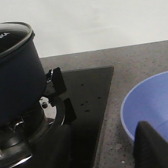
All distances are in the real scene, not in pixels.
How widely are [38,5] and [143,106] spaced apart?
0.386m

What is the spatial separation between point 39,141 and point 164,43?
35.4cm

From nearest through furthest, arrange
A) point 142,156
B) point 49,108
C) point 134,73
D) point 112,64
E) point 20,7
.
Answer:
point 142,156 → point 49,108 → point 134,73 → point 112,64 → point 20,7

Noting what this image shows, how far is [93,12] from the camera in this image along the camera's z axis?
0.575m

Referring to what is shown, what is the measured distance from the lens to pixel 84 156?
1.077 ft

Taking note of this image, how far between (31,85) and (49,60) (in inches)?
12.16

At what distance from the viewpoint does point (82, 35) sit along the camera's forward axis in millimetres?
611

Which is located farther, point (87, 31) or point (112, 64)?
point (87, 31)

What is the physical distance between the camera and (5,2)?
0.594 meters

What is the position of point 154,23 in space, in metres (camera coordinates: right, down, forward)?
(0.163, -0.142, 0.567)

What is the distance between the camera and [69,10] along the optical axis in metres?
0.580

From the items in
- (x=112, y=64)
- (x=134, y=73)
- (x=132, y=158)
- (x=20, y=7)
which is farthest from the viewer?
(x=20, y=7)

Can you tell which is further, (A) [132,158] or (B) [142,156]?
(A) [132,158]

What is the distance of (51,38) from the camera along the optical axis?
2.062 ft

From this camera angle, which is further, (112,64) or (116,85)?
(112,64)

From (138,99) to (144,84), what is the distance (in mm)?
22

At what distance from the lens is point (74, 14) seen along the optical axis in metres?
0.585

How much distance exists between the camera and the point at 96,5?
1.852ft

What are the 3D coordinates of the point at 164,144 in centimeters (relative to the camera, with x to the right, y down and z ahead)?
(3.0, 2.2, 9.1)

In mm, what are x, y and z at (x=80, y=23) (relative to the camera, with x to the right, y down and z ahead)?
(-9, -145, 595)

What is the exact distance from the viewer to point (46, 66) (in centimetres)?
61.1

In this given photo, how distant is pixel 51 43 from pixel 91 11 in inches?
5.27

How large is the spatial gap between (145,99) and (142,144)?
8.93 inches
